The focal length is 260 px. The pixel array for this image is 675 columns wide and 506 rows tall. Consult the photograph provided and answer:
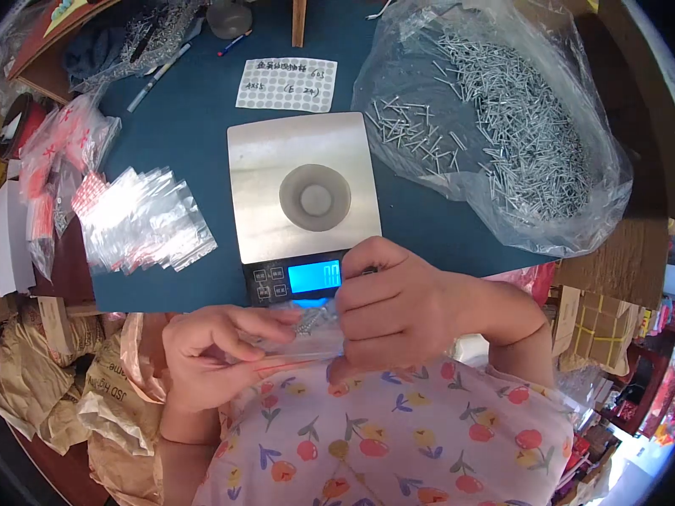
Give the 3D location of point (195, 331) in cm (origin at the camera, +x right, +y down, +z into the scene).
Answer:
(-8.8, 4.9, 13.9)

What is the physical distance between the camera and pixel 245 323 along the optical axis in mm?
158

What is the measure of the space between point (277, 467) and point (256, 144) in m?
0.326

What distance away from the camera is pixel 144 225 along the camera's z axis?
0.886ft

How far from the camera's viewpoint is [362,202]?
0.928 ft

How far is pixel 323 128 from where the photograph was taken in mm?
270

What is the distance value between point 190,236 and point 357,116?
0.252 m

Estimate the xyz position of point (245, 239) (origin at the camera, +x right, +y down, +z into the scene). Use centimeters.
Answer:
(-9.9, -1.4, 26.8)

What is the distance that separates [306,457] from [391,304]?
173 millimetres

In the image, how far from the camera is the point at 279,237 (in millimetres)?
275

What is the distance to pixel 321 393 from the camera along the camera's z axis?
24.6 centimetres

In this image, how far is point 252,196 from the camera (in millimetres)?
265

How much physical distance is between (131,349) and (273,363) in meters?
0.381

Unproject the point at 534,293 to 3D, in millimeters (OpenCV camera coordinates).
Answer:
(528, 109, 540)

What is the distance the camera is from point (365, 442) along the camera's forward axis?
0.631ft

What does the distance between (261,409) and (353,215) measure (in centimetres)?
23.2

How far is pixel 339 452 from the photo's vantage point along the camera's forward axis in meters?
0.188
